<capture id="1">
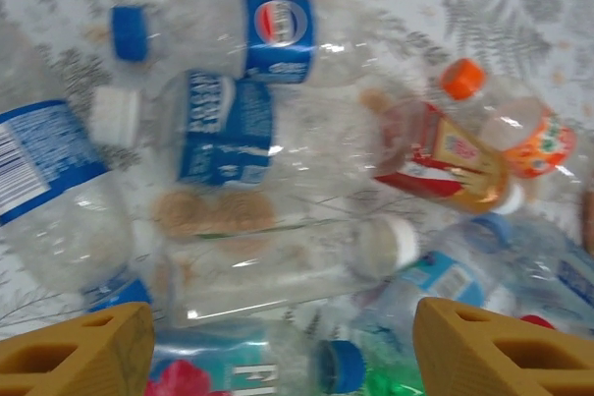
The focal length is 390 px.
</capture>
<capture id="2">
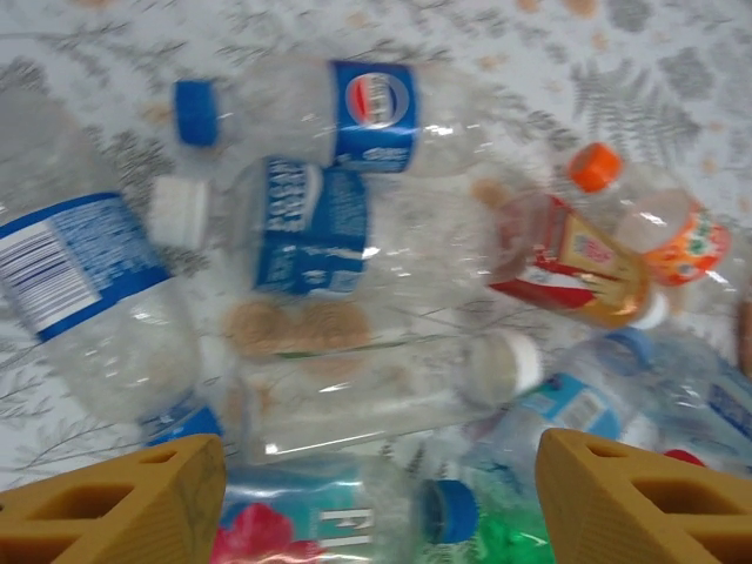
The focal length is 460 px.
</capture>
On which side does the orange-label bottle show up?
Right
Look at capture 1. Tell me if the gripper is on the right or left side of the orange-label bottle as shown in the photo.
Left
